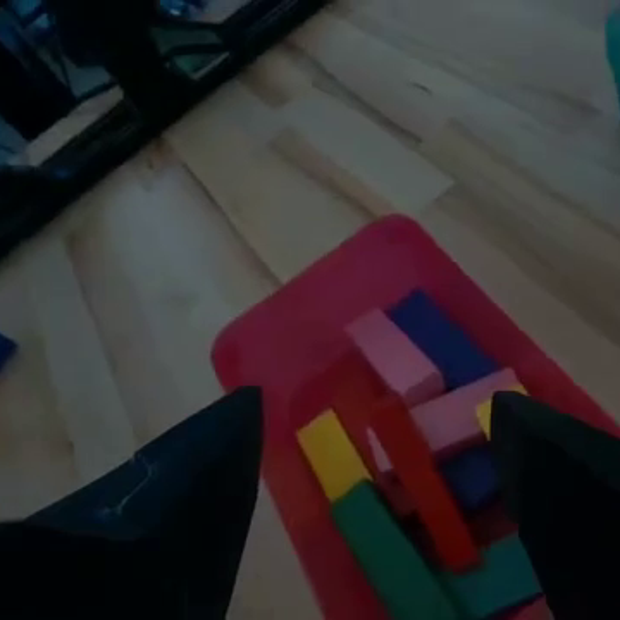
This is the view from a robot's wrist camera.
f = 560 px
**Question:** Estimate the gripper-frame move that brings the fingertips to the red block @ [391, 422]. Use a full sentence.
**Answer:** Reaching the red block @ [391, 422] means the fingers travel 1.5 cm to the right, 7.0 cm down and 10.8 cm forward.

